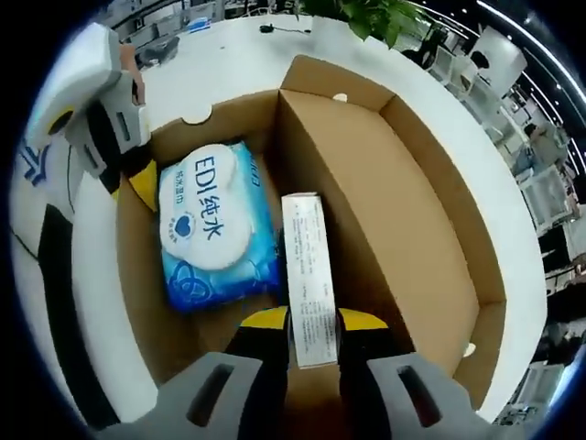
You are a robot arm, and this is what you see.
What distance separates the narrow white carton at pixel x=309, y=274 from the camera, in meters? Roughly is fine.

0.12 meters or so.

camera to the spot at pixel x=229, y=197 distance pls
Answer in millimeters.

Maybe 130 millimeters.

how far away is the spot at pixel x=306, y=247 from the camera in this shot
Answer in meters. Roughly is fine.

Roughly 0.12 meters.

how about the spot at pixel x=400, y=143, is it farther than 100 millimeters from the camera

yes

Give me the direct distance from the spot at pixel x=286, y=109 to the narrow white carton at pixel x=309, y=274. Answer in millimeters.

~131 millimeters

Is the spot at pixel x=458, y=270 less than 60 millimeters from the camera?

no

